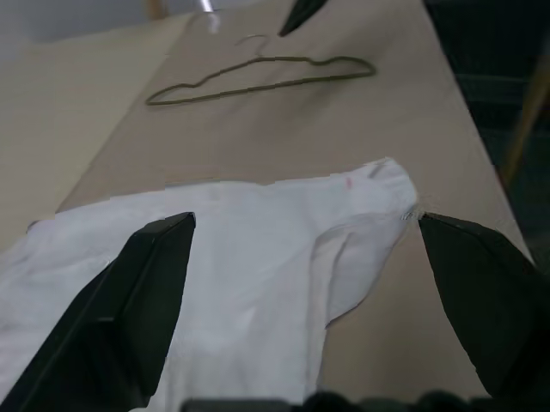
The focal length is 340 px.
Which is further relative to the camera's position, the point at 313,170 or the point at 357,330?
the point at 313,170

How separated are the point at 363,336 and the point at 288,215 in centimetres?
10.4

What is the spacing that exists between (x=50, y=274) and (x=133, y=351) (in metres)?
0.273

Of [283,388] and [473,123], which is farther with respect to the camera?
[473,123]

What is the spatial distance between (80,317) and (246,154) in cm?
28.6

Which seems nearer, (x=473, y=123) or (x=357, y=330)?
(x=357, y=330)

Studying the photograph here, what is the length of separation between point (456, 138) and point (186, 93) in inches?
13.47

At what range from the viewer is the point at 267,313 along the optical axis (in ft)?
0.694

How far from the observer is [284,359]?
0.628ft

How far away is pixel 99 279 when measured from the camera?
6.8cm

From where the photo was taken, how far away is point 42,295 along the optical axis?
26.8 centimetres

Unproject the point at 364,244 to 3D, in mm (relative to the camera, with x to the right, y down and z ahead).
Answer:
(60, 23, 229)

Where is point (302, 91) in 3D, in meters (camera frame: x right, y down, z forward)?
(0.031, -0.138, 0.396)

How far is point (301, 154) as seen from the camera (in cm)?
31.8

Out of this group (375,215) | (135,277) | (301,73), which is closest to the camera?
(135,277)

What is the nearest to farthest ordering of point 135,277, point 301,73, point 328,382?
point 135,277
point 328,382
point 301,73

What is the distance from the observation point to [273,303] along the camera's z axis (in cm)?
21.5

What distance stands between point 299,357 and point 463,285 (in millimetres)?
130

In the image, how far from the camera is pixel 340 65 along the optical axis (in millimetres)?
417

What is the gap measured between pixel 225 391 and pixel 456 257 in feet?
0.498

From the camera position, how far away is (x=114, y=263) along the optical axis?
71mm

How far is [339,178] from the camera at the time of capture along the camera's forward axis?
277 mm

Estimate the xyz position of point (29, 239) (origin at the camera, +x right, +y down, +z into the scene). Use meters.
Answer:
(-0.236, 0.028, 0.323)
